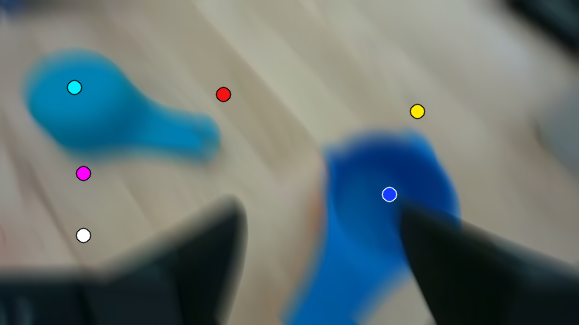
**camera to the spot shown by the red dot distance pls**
About 25.4cm.

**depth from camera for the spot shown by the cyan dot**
About 19.9cm.

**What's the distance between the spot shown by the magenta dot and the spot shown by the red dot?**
About 12.3cm.

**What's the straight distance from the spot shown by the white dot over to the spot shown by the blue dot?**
About 21.6cm.

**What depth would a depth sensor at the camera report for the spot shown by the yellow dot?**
About 26.8cm.

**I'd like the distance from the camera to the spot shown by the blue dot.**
About 21.4cm.

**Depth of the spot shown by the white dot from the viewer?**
About 19.8cm.

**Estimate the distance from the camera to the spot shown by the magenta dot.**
About 21.5cm.

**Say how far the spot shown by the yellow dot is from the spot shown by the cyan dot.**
About 27.4cm.

